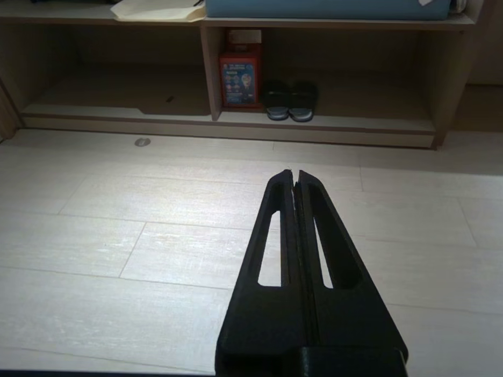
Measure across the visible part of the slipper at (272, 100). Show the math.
True size ≈ 10.6 cm
Edge pixels: (261, 100), (289, 100)
Apparent size = 289 − 261 = 28 px
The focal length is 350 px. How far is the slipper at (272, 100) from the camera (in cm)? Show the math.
Distance from the camera = focal length × true size ÷ apparent size = 350 × 10.6 ÷ 28 = 132.5 cm
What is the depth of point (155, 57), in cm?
165.3
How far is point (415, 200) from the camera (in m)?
1.07
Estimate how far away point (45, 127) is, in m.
1.39
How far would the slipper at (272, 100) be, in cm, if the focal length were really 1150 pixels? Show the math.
Distance from the camera = focal length × true size ÷ apparent size = 1150 × 10.6 ÷ 28 = 435.4 cm
